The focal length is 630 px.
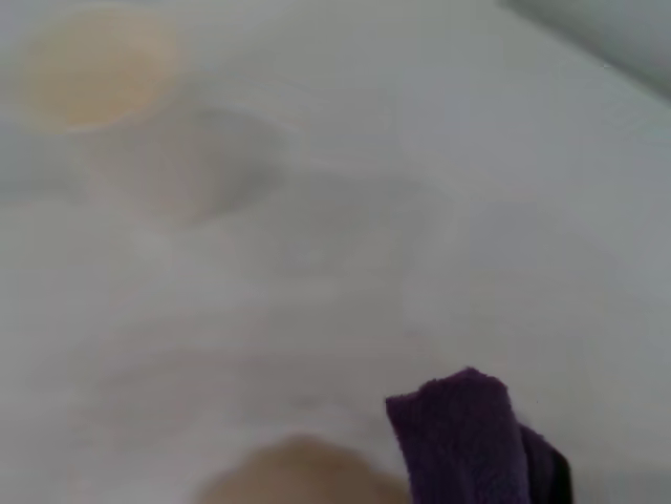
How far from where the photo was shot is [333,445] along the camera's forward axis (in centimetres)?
25.9

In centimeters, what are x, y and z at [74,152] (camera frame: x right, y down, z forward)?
(-13.6, -5.1, 32.5)

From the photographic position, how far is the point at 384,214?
309 millimetres

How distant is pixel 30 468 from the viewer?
0.833 feet

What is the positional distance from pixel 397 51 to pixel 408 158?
2.89 inches

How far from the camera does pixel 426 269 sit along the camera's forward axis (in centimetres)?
29.8

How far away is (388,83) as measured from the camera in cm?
34.7

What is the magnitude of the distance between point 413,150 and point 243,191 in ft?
0.293

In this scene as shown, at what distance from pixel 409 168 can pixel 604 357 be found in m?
0.127

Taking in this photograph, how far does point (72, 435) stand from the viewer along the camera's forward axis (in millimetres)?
261

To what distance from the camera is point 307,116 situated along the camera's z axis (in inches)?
13.16

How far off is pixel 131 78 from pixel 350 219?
0.148 metres

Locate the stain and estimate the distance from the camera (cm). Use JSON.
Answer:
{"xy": [304, 479], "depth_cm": 25.2}

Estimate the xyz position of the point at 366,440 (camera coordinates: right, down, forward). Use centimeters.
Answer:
(1.0, 7.6, 26.0)

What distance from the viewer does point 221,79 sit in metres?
0.345
